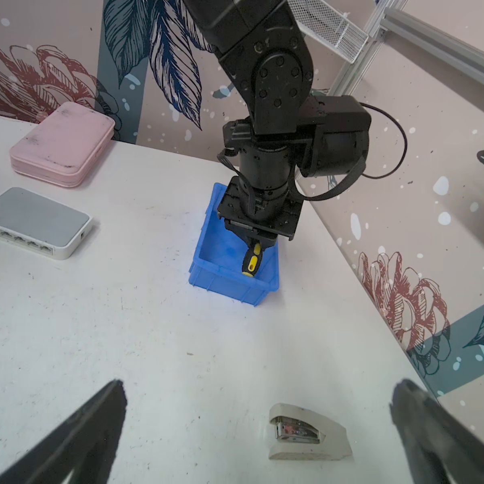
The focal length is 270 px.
How far off is the blue bin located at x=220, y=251 from whoever took this picture? Give it in meters. approx. 0.478 metres
Relative to my gripper, is the blue bin on the left or the right? left
